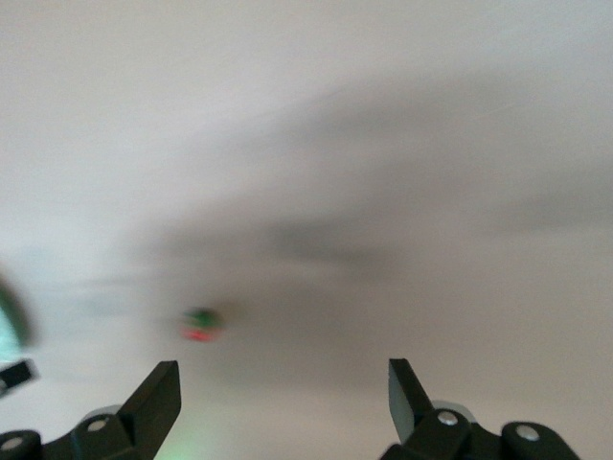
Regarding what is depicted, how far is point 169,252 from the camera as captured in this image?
392 millimetres

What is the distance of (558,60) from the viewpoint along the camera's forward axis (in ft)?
0.656

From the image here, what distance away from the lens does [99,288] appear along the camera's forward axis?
47.1cm

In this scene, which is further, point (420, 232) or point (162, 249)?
point (162, 249)

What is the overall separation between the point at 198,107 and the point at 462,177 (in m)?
0.213

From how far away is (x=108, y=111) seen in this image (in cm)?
34.7

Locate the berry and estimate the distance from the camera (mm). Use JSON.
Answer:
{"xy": [203, 324], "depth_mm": 415}

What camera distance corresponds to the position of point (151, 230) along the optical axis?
1.276 ft

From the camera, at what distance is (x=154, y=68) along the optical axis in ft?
1.008

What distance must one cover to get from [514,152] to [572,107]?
0.118ft

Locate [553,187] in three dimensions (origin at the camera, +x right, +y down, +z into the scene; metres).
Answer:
(0.150, -0.027, 0.225)

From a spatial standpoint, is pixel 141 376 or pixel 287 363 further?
pixel 141 376

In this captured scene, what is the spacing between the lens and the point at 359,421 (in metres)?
0.379

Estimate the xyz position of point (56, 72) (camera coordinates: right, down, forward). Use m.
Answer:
(-0.244, -0.154, 0.355)

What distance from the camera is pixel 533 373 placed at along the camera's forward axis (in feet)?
0.922

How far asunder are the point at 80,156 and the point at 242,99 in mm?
216

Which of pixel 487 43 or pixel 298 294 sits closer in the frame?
pixel 487 43

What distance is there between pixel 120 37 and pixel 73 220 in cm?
23.2
